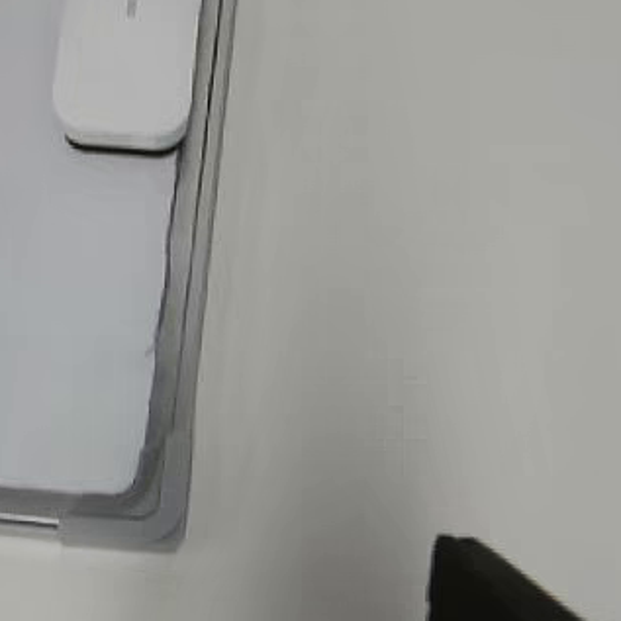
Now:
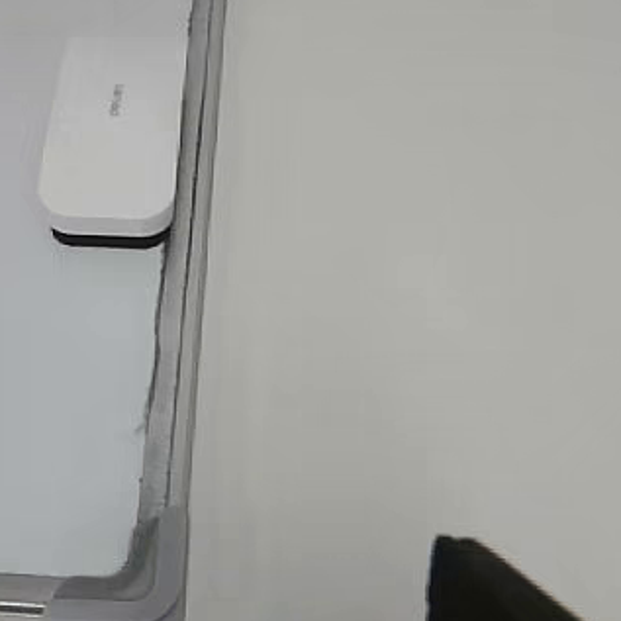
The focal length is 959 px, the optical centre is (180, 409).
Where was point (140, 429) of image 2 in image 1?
[149, 352]
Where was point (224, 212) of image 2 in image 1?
[237, 118]
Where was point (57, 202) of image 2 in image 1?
[71, 113]
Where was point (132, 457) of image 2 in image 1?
[140, 379]
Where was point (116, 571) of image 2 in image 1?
[125, 488]
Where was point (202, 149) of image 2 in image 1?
[218, 45]
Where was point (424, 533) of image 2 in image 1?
[403, 461]
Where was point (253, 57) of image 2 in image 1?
out of view
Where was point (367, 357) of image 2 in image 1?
[366, 283]
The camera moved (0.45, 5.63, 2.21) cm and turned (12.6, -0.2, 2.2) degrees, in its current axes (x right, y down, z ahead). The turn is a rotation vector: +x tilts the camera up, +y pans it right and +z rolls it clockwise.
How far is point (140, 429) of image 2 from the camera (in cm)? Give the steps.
Match in image 1: (149, 352)
Lens distortion: small
Without the rotation = (149, 352) rotated by (-12.6, 0.2, -2.2) degrees = (154, 565)
Shift in y = 565 - 429 = 136 px
Pixels from centre = 565 - 409 = 156 px
Depth = (focal length * move down - pixels from centre * move ahead) / shift = (959 * 5.63 - 156 * 2.21) / 136 = (5399.17 - 344.76) / 136 = 5054.41 / 136 = 37.2 cm
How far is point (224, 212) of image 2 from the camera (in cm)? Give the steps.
Match in image 1: (237, 118)
Lens distortion: small
Without the rotation = (237, 118) rotated by (-12.6, 0.2, -2.2) degrees = (231, 335)
Shift in y = 335 - 212 = 123 px
Pixels from centre = 335 - 409 = -74 px
Depth = (focal length * move down - pixels from centre * move ahead) / shift = (959 * 5.63 - (-74) * 2.21) / 123 = (5399.17 - (-163.54)) / 123 = 5562.71 / 123 = 45.2 cm
